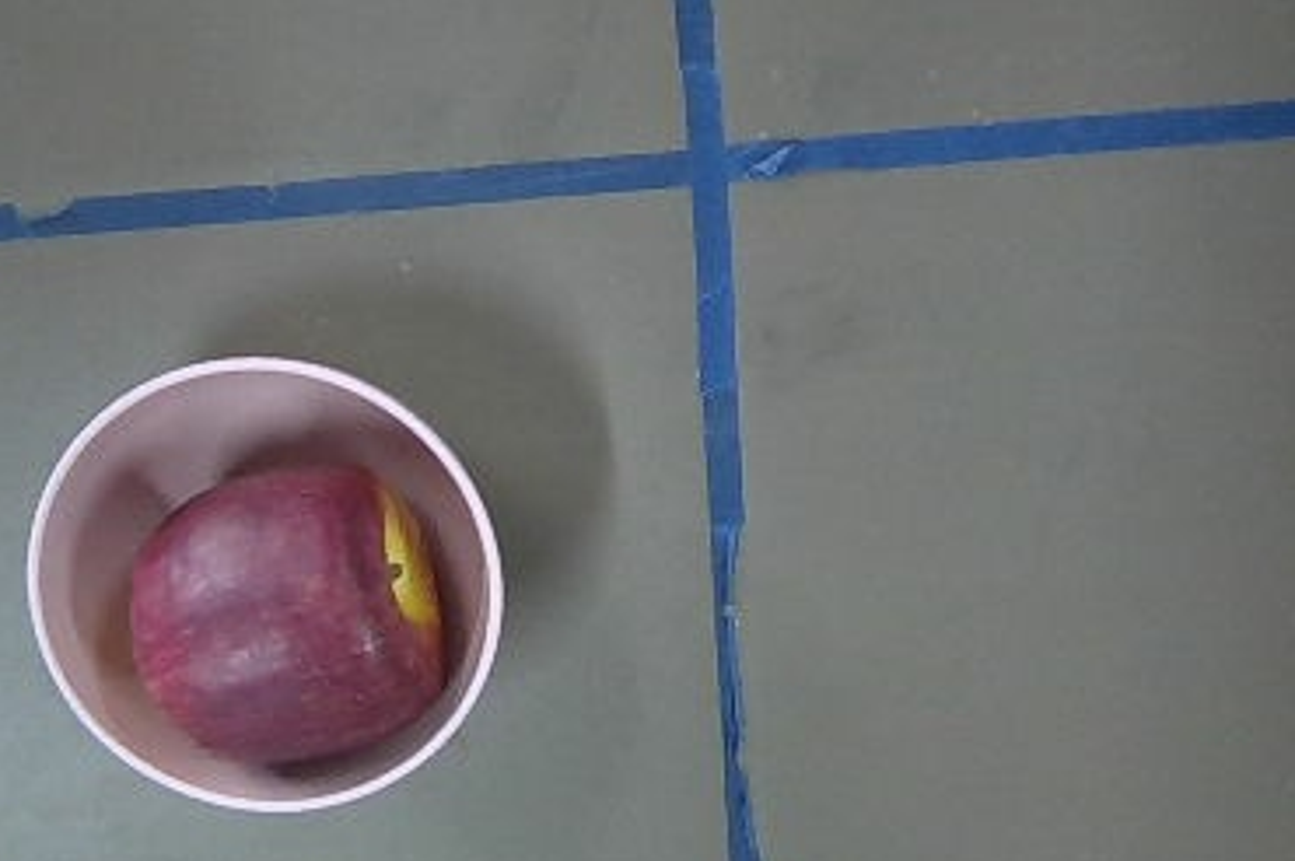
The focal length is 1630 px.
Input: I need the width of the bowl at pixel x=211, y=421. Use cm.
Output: Around 11.9 cm across.
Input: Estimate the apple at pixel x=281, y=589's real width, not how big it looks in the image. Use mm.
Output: I'd estimate 76 mm.
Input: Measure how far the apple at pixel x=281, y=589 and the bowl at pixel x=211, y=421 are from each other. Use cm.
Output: That's roughly 6.4 cm.
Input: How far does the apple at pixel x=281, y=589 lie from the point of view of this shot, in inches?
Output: Maybe 15.8 in.
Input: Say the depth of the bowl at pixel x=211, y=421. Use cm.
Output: I'd say 44.4 cm.
